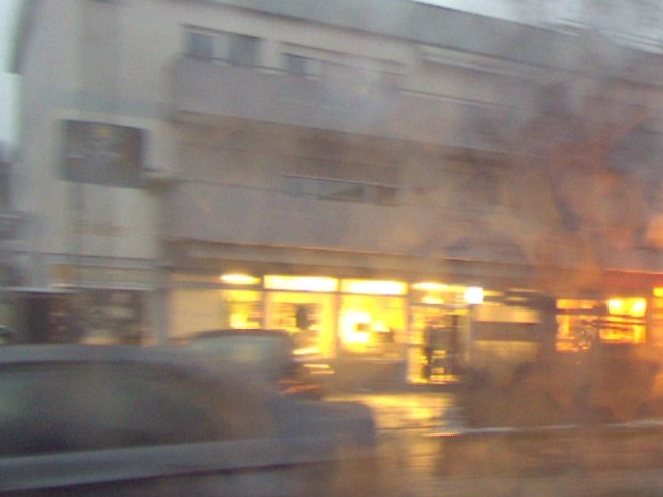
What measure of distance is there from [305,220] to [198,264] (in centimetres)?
285

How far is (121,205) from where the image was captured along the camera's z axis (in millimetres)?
25101

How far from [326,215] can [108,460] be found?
20.3m

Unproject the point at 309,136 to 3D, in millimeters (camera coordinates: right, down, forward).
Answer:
(-486, -2773, 26686)

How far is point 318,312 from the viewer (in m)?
32.4

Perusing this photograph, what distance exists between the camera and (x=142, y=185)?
995 inches

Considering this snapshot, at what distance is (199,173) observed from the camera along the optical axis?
25737 millimetres

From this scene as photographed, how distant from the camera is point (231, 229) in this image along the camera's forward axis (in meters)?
24.4

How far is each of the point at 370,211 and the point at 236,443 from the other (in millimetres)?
20583

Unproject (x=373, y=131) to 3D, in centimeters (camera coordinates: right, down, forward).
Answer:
(116, -291, 2642)

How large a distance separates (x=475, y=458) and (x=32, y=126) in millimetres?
18663

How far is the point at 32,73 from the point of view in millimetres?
26070

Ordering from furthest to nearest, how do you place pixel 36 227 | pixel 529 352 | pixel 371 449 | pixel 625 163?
pixel 36 227
pixel 529 352
pixel 625 163
pixel 371 449

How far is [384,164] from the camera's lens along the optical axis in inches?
1079

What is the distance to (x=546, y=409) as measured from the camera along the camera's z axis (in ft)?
35.3

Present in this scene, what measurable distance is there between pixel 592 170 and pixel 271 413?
3081 millimetres

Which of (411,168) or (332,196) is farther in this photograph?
(411,168)

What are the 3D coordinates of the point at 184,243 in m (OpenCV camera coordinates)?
(-3.44, -0.08, 25.42)

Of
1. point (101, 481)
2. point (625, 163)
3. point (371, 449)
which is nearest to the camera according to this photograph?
point (101, 481)

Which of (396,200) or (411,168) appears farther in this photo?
(411,168)

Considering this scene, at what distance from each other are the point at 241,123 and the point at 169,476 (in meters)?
21.6

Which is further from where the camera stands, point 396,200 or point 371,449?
point 396,200

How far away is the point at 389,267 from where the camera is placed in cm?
2711
